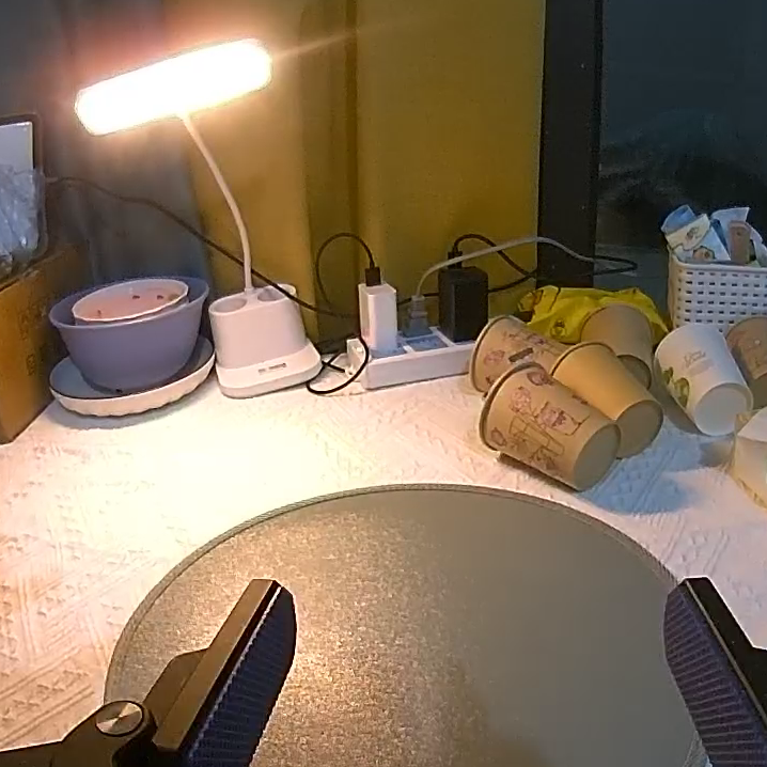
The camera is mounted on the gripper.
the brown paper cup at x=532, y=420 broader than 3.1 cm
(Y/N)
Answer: Y
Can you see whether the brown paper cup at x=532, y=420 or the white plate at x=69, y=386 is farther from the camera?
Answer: Of the two, the brown paper cup at x=532, y=420 and the white plate at x=69, y=386, the farther is the white plate.
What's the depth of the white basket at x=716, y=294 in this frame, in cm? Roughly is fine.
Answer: The white basket at x=716, y=294 lies at roughly 58 cm from the camera.
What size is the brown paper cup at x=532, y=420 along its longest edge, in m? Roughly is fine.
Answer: The length of the brown paper cup at x=532, y=420 is about 0.10 m.
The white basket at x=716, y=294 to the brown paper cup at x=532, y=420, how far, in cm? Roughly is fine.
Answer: Going straight from the white basket at x=716, y=294 to the brown paper cup at x=532, y=420 covers 25 cm.
